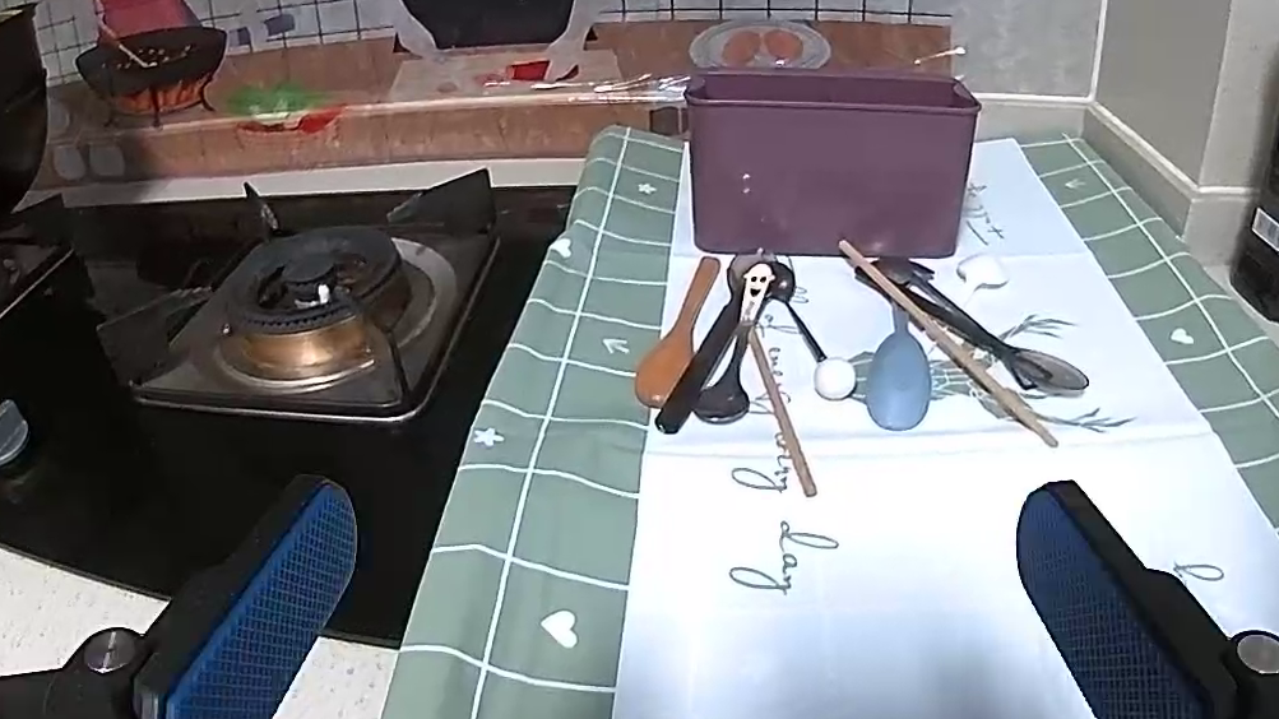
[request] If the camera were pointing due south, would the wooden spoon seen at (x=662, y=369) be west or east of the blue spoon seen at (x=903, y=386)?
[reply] East
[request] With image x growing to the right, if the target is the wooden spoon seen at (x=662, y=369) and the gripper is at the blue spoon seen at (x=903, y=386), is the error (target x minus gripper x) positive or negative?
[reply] Negative
